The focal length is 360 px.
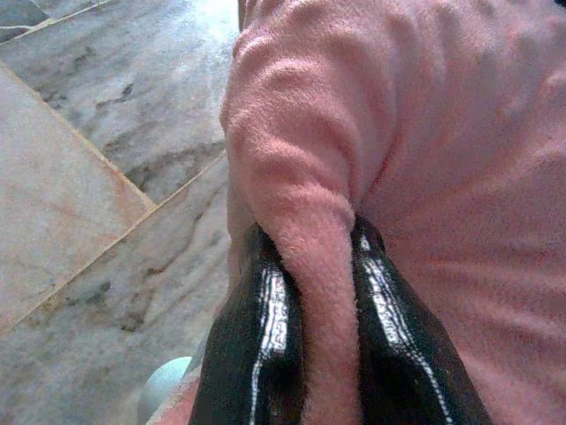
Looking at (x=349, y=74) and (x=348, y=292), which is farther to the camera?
(x=349, y=74)

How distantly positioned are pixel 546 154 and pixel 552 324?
4.7 centimetres

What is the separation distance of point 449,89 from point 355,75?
0.032 m

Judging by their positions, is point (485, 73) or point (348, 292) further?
point (485, 73)

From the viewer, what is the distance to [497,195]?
102mm

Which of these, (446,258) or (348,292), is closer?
(348,292)

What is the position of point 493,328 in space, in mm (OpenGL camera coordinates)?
(51, -30, -89)

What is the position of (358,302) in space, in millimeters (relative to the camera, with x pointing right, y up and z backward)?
(12, -16, -63)

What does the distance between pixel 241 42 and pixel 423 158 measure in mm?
63

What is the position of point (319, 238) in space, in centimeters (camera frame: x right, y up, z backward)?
(0.6, -0.5, -6.7)

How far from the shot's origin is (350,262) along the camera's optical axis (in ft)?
0.222

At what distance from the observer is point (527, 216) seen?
0.323 ft

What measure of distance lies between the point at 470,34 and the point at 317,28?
46mm

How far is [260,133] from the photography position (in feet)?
0.260

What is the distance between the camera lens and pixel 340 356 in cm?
6.1

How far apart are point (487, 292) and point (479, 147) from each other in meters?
0.042

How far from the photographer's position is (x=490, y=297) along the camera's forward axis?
0.094 m

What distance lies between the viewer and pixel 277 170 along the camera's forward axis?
0.242 ft

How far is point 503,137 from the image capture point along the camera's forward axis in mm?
106

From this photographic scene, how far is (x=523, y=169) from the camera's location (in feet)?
0.334
